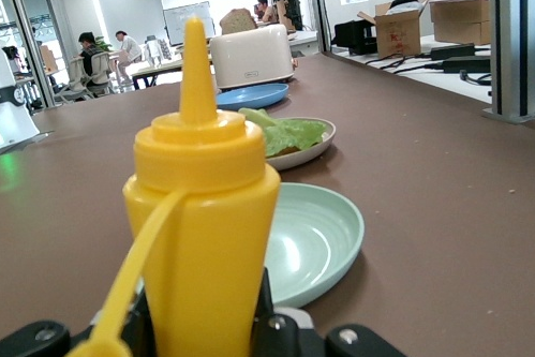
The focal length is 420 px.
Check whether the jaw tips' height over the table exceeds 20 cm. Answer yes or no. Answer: no
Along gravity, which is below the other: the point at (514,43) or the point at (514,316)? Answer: The point at (514,316) is lower.
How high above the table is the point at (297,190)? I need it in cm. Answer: It's 2.4 cm up.
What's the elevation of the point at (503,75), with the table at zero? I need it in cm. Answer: It's 6.4 cm up.
